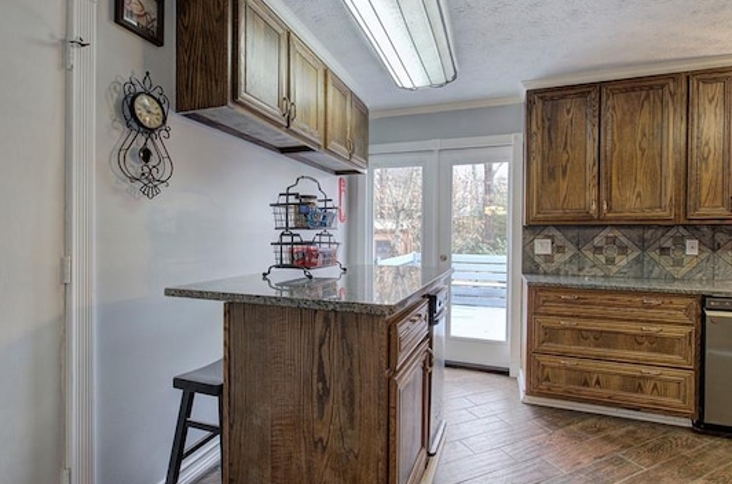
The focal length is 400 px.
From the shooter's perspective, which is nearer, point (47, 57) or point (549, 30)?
point (47, 57)

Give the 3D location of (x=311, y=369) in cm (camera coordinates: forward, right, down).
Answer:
(143, -20, 46)

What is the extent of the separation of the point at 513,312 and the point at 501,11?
2.42 meters

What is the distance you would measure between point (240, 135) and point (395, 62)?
3.60ft

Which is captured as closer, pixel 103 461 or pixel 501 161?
pixel 103 461

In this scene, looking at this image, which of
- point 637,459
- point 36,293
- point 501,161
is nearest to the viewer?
point 36,293

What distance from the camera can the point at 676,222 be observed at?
9.32 ft

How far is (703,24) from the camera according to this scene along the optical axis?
7.61 ft

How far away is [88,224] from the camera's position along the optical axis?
58.0 inches

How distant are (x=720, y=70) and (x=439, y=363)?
278 cm

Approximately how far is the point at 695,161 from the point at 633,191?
0.42 metres

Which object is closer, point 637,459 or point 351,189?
point 637,459

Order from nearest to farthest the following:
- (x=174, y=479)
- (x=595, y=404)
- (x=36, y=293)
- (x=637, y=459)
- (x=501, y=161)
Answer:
1. (x=36, y=293)
2. (x=174, y=479)
3. (x=637, y=459)
4. (x=595, y=404)
5. (x=501, y=161)

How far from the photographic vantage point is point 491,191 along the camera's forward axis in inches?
144

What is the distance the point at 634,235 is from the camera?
125 inches

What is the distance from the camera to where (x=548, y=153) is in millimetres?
3122

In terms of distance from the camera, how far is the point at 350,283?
5.66 feet

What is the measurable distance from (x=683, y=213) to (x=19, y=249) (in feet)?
12.2

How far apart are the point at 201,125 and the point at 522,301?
111 inches

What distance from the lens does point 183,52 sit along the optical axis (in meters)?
1.84

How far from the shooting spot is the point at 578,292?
9.18ft

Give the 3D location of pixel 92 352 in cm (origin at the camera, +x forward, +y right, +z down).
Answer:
(150, -104, 42)

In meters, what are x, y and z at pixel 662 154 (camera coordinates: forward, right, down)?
(2.85, 2.11, -0.62)
